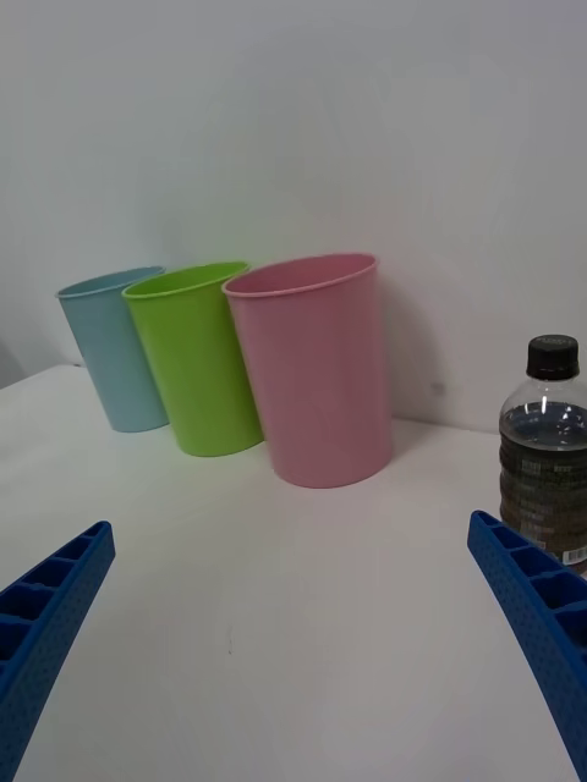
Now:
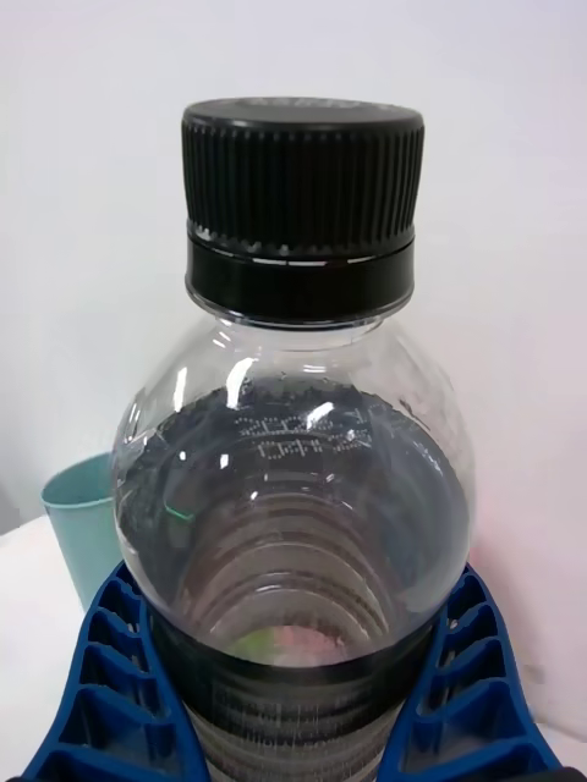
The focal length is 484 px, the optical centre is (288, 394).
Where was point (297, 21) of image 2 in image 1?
out of view
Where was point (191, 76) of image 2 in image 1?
out of view
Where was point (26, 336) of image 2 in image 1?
[24, 186]
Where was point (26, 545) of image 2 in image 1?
[40, 383]
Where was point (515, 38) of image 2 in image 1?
out of view
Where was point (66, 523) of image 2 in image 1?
[80, 308]
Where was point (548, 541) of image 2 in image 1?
[442, 269]
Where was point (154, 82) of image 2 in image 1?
out of view
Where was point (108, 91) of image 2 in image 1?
out of view
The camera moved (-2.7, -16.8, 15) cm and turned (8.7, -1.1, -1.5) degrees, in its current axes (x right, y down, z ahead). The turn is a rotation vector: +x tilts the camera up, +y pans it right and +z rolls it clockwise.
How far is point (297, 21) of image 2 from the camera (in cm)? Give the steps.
Match in image 1: out of view, so can't triangulate
Depth: about 36.7 cm
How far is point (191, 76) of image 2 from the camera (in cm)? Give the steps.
Match in image 1: out of view, so can't triangulate
Depth: about 44.1 cm
